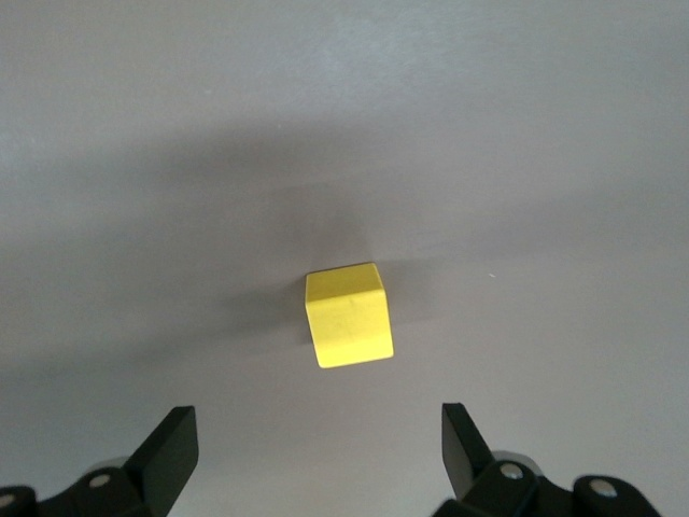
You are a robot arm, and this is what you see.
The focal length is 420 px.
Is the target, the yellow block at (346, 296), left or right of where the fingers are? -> Right.
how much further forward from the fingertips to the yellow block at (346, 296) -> Approximately 3.8 in.
